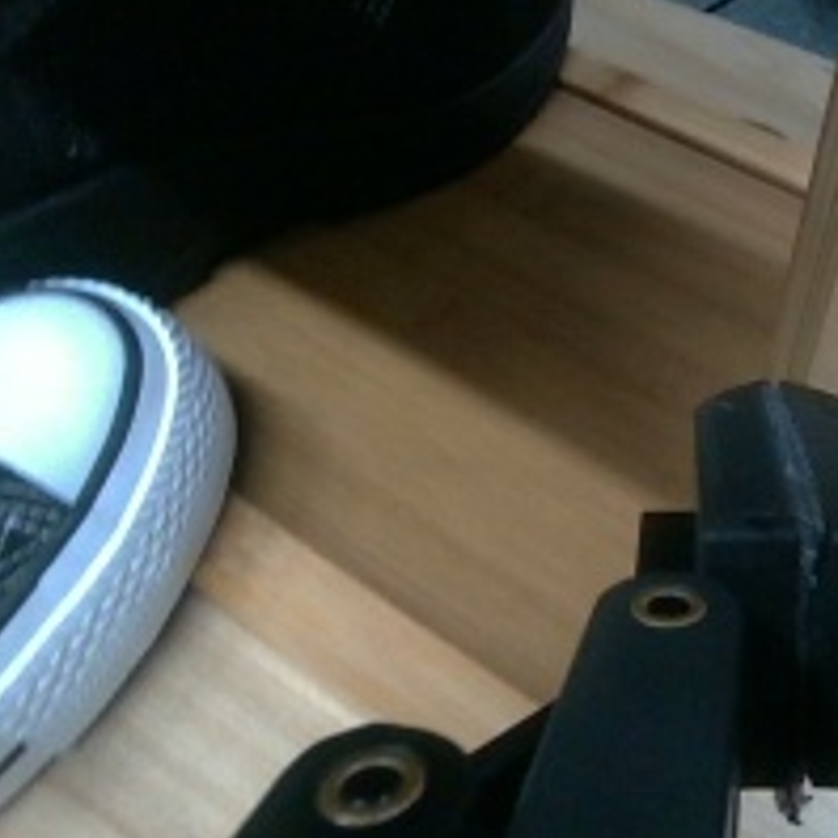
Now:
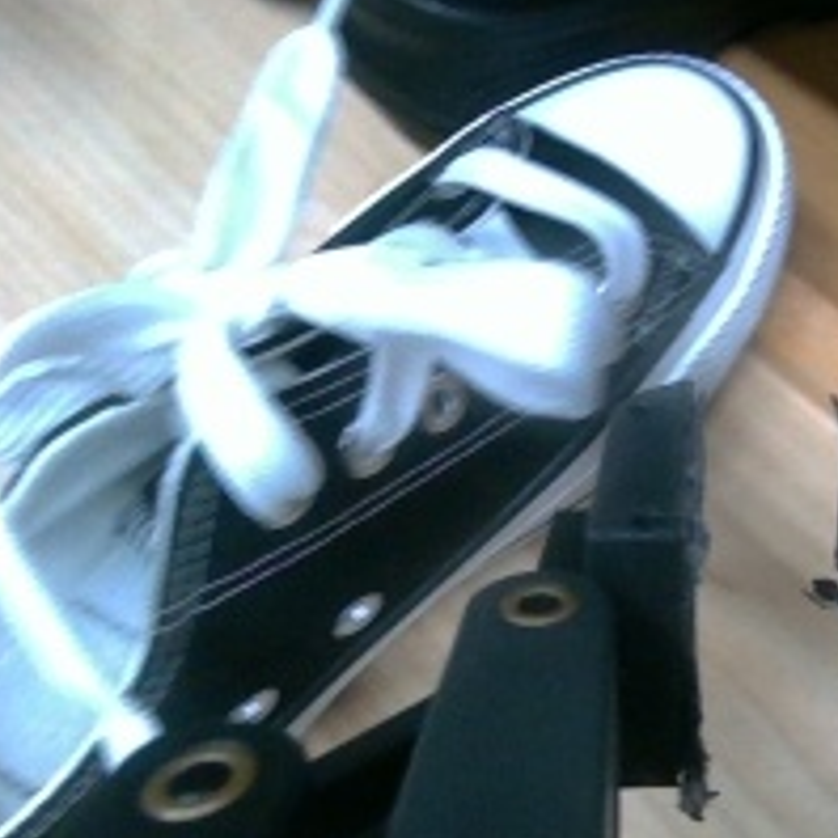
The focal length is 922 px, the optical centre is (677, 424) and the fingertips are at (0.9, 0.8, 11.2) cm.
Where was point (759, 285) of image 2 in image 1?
[154, 534]
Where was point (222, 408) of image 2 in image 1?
out of view
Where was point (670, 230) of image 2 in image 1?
out of view
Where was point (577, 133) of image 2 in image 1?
out of view
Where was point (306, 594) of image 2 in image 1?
out of view
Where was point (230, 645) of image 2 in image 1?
out of view
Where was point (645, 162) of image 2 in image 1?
out of view
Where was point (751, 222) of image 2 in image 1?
[128, 463]
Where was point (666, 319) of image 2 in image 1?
out of view
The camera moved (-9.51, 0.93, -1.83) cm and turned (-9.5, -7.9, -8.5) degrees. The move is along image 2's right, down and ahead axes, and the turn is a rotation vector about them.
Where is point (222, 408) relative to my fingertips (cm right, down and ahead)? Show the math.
In image 1: out of view, so can't triangulate
Estimated depth: about 12.6 cm
Right of the camera = (x - centre x) * depth / focal length = (222 - 677) * 12.6 / 922 = -6.2 cm
Down from the camera = (y - centre y) * depth / focal length = (408 - 424) * 12.6 / 922 = -0.2 cm
From the fingertips = (right, down, depth) - fingertips = (-6.2, -0.2, 12.6) - (0.9, 0.8, 11.2) = (-7.1, -1.0, 1.4) cm
If I closed now, would that point be between the fingertips? no
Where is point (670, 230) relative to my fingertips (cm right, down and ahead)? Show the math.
In image 1: out of view, so can't triangulate
Estimated depth: about 19.5 cm
Right of the camera = (x - centre x) * depth / focal length = (670 - 677) * 19.5 / 922 = -0.1 cm
Down from the camera = (y - centre y) * depth / focal length = (230 - 424) * 19.5 / 922 = -4.1 cm
From the fingertips = (right, down, depth) - fingertips = (-0.1, -4.1, 19.5) - (0.9, 0.8, 11.2) = (-1.0, -4.9, 8.3) cm
If I closed now, would that point be between the fingertips? no
